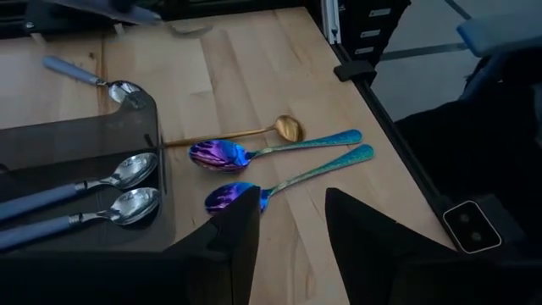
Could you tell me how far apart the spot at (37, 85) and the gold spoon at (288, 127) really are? 32.1 cm
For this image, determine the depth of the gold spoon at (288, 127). 32.6 cm
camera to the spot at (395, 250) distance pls 6.0 cm
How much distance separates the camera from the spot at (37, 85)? 34.3 cm
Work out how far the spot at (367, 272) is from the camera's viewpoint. 7.1 cm
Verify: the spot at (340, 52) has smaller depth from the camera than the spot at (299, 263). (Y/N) N
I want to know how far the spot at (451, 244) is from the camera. 27.6 cm
